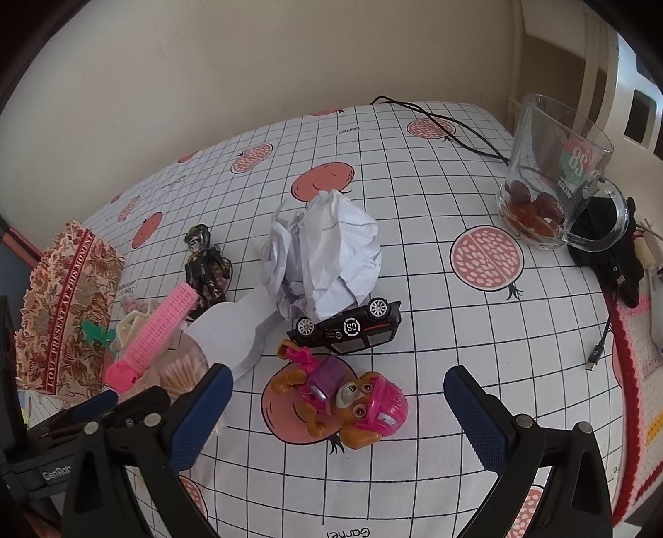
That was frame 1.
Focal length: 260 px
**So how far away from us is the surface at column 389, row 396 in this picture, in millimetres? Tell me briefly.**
Somewhere near 122 millimetres.

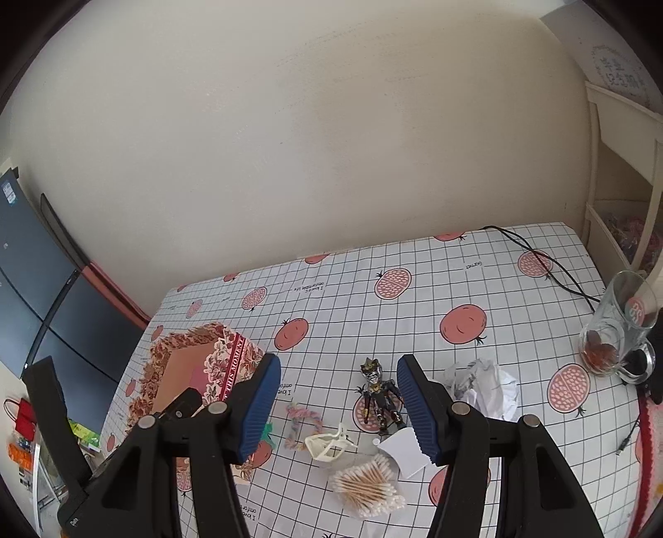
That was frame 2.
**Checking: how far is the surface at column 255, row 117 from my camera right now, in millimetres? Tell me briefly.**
404 millimetres from the camera.

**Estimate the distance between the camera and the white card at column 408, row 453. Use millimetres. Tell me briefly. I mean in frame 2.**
Approximately 230 millimetres.

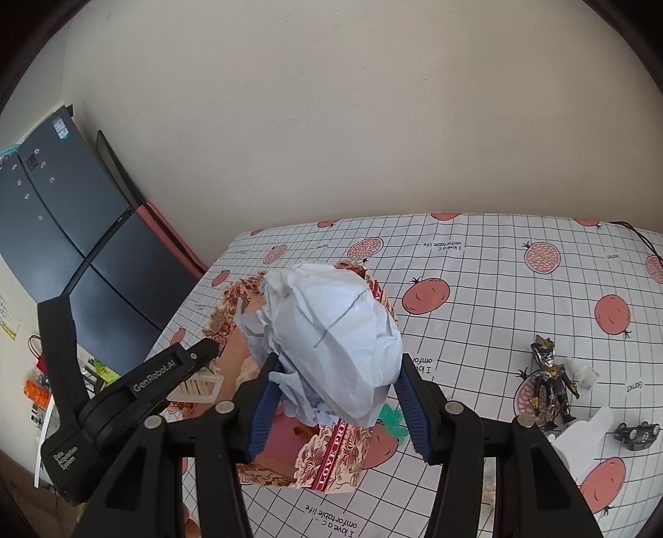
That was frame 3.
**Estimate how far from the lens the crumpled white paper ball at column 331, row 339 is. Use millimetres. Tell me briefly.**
97 millimetres.

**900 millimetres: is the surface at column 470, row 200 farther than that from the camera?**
No.

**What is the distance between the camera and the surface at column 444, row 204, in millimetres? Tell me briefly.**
It's 501 millimetres away.

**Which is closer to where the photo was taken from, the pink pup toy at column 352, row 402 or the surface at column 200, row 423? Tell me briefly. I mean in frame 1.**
That's the surface at column 200, row 423.

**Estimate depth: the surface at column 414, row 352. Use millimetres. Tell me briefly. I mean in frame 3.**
306 millimetres or so.

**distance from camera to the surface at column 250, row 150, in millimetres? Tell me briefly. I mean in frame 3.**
I'd say 624 millimetres.

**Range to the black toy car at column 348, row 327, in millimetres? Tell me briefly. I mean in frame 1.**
Approximately 149 millimetres.

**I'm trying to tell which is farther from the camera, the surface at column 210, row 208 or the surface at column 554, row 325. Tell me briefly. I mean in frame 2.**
The more distant is the surface at column 210, row 208.

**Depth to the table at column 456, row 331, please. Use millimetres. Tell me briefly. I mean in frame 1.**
Roughly 162 millimetres.

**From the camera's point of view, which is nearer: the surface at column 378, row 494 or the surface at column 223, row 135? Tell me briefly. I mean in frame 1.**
Pretty sure it's the surface at column 378, row 494.

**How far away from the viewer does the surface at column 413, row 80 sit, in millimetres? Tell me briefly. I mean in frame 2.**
It's 300 millimetres away.

